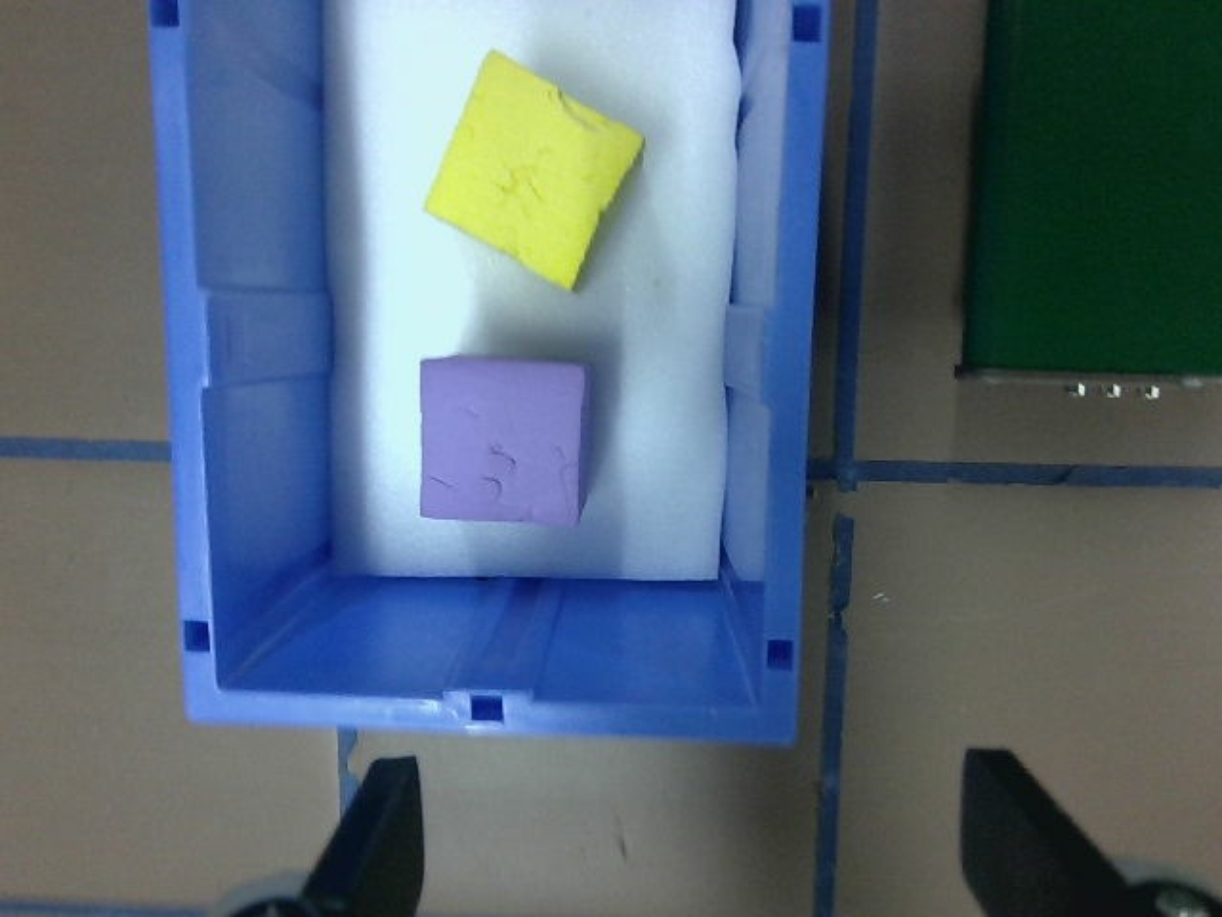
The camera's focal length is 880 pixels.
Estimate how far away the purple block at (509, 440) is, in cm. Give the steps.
Physical size ≈ 6.0 cm
Endpoints: (422, 435), (586, 445)
Size in pixels = √((586 − 422)² + (445 − 435)²) = 164 px
Depth = focal length × physical size ÷ size in pixels = 880 × 6.0 ÷ 164 = 32.2 cm
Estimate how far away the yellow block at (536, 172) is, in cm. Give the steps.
Physical size ≈ 5.9 cm
Endpoints: (456, 127), (604, 211)
Size in pixels = √((604 − 456)² + (211 − 127)²) = 170 px
Depth = focal length × physical size ÷ size in pixels = 880 × 5.9 ÷ 170 = 30.5 cm
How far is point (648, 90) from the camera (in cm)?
36.4
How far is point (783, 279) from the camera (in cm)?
27.0
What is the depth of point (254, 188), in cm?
31.3
